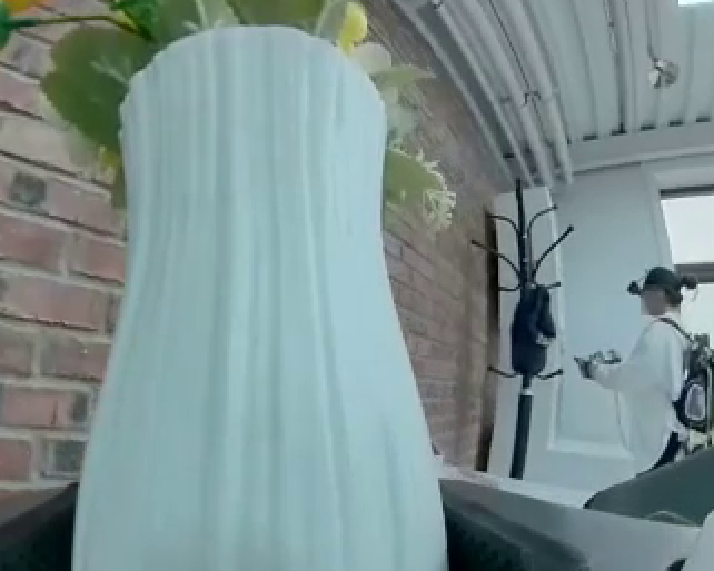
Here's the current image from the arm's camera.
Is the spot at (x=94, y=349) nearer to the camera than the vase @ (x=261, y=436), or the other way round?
vase @ (x=261, y=436)
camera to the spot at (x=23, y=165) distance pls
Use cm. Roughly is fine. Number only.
25
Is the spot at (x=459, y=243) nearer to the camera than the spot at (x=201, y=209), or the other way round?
spot at (x=201, y=209)
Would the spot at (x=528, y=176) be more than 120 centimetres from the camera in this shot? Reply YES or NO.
YES
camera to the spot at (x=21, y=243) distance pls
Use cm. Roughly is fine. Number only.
24
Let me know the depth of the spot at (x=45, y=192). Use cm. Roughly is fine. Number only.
27
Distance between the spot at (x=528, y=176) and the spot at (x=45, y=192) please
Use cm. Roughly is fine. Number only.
304
